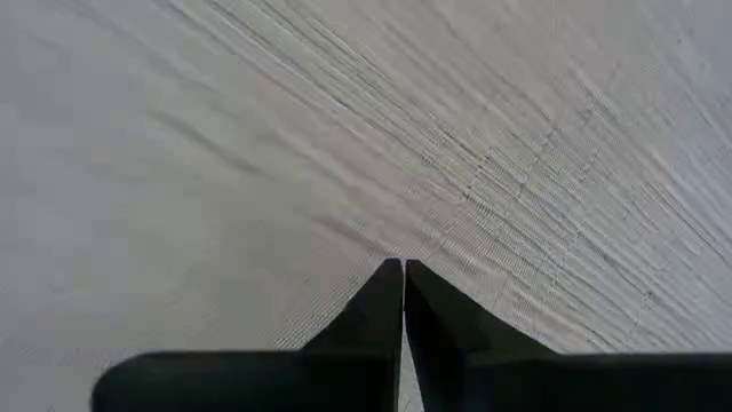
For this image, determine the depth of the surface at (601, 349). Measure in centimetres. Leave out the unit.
16.4
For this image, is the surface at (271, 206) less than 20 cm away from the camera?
yes
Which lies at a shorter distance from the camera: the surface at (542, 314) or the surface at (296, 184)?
surface at (296, 184)
